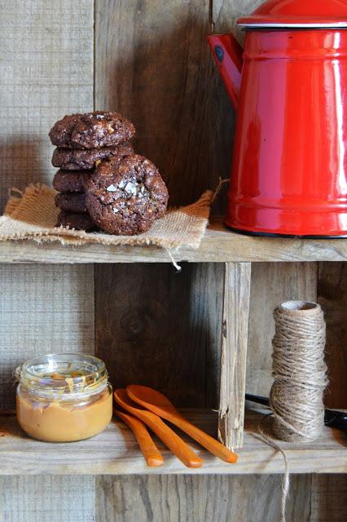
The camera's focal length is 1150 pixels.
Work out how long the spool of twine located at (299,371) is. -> about 4.7 inches
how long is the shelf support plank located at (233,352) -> about 6.0 inches
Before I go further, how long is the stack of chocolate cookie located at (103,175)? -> about 4.3 inches
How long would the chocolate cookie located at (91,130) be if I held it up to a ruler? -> about 2.7 inches
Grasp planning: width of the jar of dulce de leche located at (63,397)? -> about 3.2 inches
